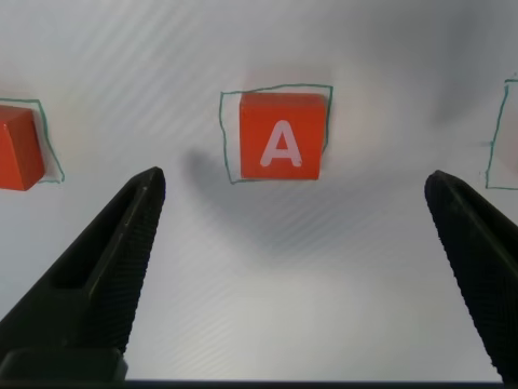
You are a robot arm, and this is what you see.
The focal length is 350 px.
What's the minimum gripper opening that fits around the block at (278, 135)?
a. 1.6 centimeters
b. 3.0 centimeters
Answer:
b
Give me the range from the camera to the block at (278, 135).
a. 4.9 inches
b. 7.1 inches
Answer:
a
